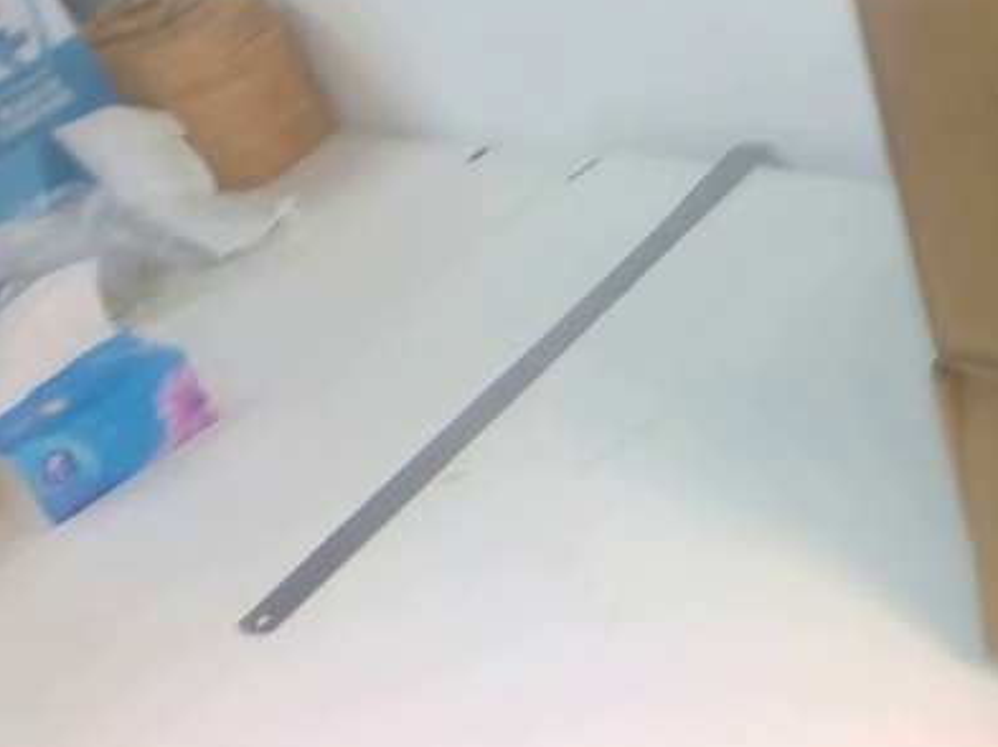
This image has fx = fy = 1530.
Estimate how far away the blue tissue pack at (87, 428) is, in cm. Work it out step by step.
True size: about 12.8 cm
Edge pixels: (21, 473), (188, 362)
Size in pixels = sqrt((188 - 21)^2 + (473 - 362)^2) = 201 px
Depth = focal length * true size / size in pixels = 1530 * 12.8 / 201 = 97.4 cm
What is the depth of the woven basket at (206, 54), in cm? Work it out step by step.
True size: about 13.5 cm
Edge pixels: (166, 108), (289, 31)
Size in pixels = sqrt((289 - 166)^2 + (108 - 31)^2) = 145 px
Depth = focal length * true size / size in pixels = 1530 * 13.5 / 145 = 142.4 cm
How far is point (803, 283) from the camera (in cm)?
95.4
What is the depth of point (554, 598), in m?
0.75
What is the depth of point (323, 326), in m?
1.13
